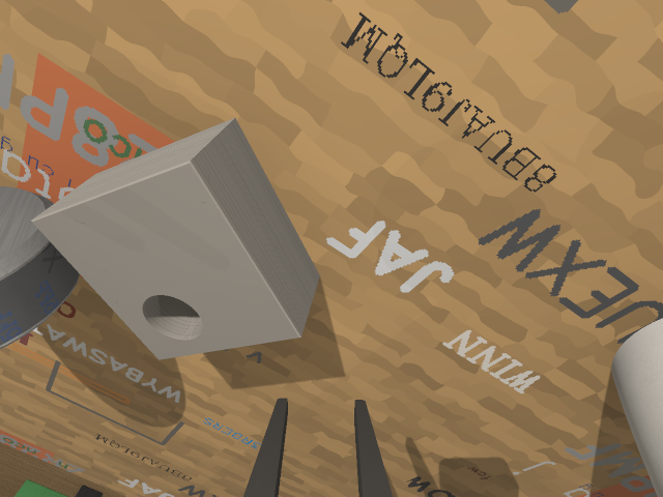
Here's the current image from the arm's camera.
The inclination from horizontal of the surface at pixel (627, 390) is 87 degrees.
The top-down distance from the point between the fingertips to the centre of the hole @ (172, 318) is 6.9 cm.
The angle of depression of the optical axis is 52 degrees.
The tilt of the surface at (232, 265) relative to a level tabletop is 0 degrees.
